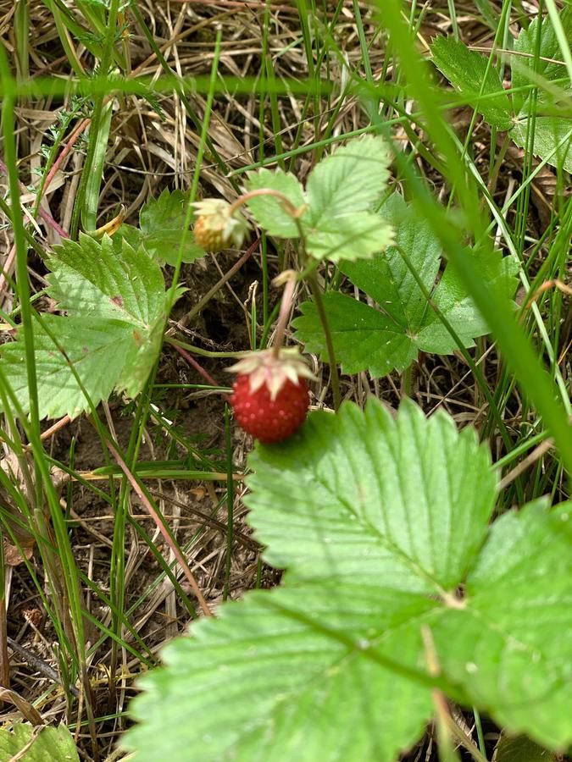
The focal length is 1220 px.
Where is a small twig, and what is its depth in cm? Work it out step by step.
Location: (162, 529)
Edge pixels: (108, 441), (211, 615)
Size in pixels = √((211 − 108)² + (615 − 441)²) = 202 px
Actual size ≈ 3.3 cm
Distance from the camera = focal length × actual size ÷ size in pixels = 1220 × 3.3 ÷ 202 = 19.9 cm
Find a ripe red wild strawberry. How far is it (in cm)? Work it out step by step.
Location: (271, 394)
Edge pixels: (265, 444), (280, 350)
Size in pixels = √((280 − 265)² + (444 − 350)²) = 95 px
Actual size ≈ 1.4 cm
Distance from the camera = focal length × actual size ÷ size in pixels = 1220 × 1.4 ÷ 95 = 18.0 cm
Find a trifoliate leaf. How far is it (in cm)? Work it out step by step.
Location: (375, 498)
Edge pixels: (245, 498), (492, 499)
Size in pixels = √((492 − 245)² + (499 − 498)²) = 247 px
Actual size ≈ 3.5 cm
Distance from the camera = focal length × actual size ÷ size in pixels = 1220 × 3.5 ÷ 247 = 17.3 cm
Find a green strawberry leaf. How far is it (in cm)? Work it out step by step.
Location: (400, 302)
Edge pixels: (308, 348), (498, 255)
Size in pixels = √((498 − 308)² + (348 − 255)²) = 212 px
Actual size ≈ 3.8 cm
Distance from the camera = focal length × actual size ÷ size in pixels = 1220 × 3.8 ÷ 212 = 21.9 cm
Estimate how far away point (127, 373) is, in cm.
20.4
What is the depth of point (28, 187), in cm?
25.0
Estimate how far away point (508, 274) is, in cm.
21.5
